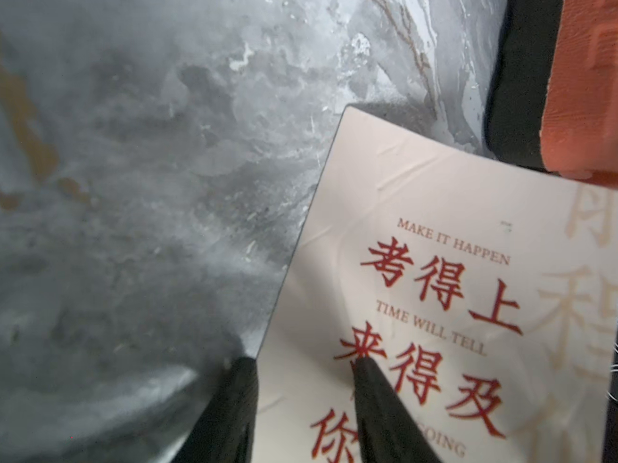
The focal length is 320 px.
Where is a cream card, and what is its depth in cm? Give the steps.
Position in the image: (457, 268)
Endpoints: (278, 298), (613, 343)
Apparent span = sqrt((613 - 278)**2 + (343 - 298)**2) = 338 px
Real span ~ 10.5 cm
Depth = focal length * real span / apparent span = 320 * 10.5 / 338 = 9.9 cm
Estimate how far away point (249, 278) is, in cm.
9.5
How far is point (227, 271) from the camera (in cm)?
9.0
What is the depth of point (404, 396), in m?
0.097
